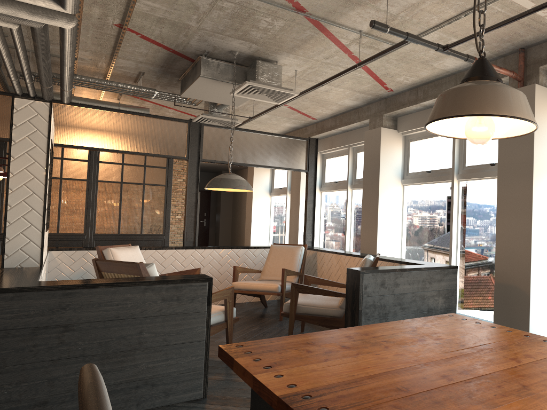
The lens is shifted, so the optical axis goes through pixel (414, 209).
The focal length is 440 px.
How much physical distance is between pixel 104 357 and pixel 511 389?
8.66 ft

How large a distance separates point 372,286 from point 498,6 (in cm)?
263

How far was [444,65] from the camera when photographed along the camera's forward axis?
5177 mm

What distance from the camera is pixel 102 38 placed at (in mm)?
4682

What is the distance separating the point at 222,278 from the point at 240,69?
9.72 ft

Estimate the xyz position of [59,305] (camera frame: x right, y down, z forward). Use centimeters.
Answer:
(-206, 56, 258)

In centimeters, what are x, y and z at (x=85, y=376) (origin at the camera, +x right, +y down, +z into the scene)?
(-44, 22, 59)

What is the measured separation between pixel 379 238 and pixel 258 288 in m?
1.86

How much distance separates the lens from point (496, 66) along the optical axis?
4.26 meters

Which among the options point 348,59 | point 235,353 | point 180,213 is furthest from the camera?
point 180,213

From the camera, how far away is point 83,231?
6859 mm

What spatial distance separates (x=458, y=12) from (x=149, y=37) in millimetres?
3226

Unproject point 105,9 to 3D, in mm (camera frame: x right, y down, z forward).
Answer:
(-2802, -1813, 4023)

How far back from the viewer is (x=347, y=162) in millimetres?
8404

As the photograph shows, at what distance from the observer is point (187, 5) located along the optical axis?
3.90 metres

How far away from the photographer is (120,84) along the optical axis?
568cm

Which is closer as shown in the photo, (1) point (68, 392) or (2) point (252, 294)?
(1) point (68, 392)

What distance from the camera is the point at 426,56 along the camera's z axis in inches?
194

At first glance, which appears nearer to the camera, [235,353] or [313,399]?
[313,399]

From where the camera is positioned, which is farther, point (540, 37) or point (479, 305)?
point (479, 305)

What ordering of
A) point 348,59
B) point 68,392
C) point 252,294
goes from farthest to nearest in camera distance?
1. point 252,294
2. point 348,59
3. point 68,392

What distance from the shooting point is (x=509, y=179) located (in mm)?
4600

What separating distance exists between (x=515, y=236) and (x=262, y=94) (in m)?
3.36
